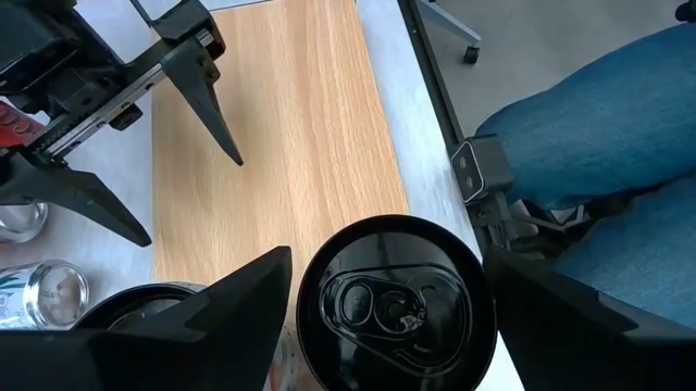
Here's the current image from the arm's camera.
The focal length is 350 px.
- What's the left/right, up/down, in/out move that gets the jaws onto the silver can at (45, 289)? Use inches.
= left by 9.1, then down by 3.6, then forward by 4.6
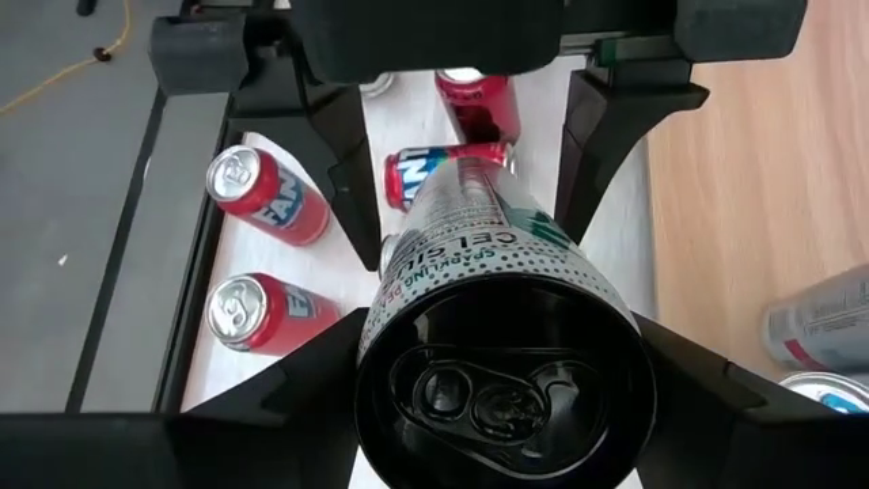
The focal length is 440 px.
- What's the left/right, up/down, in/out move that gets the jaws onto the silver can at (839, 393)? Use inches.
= right by 6.3, then down by 2.6, then forward by 2.3
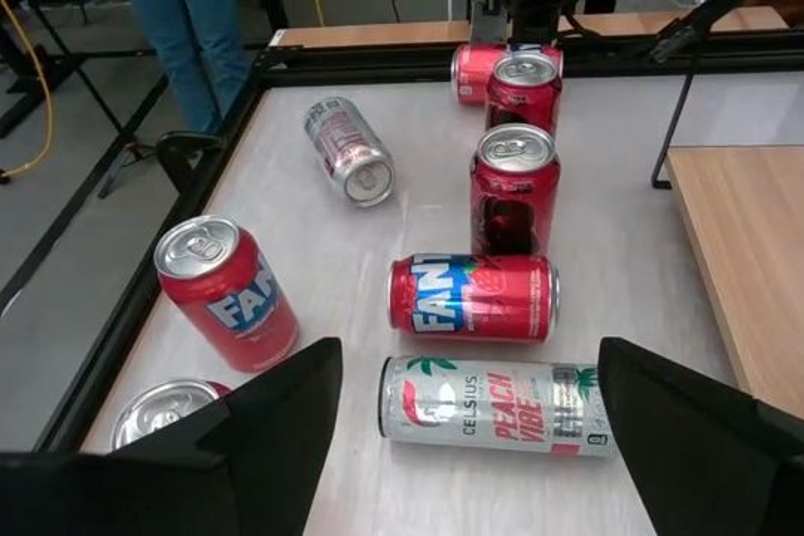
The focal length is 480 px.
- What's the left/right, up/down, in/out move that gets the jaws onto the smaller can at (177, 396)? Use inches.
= left by 5.3, then down by 3.4, then forward by 4.2
